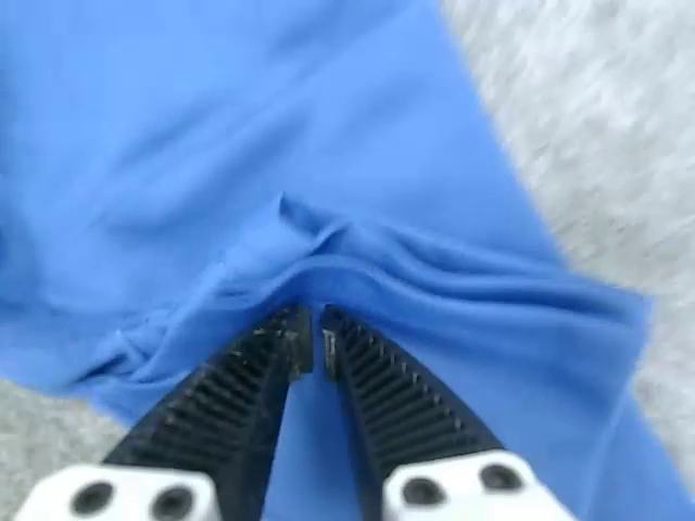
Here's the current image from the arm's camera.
distance camera to the spot at <412, 294>: 4.9 inches.
Euclidean the spot at <675, 155>–the spot at <465, 407>: 3.6 inches.
lens-to-spot at <465, 407> distance: 3.7 inches.
range the spot at <247, 214> to the spot at <412, 294>: 1.8 inches.
sensor-to-spot at <675, 155> distance: 5.1 inches.
est. distance the spot at <653, 48> to the spot at <301, 81>: 3.4 inches.
estimated depth of the spot at <301, 81>: 4.6 inches.
the spot at <653, 48> z-depth: 4.8 inches.
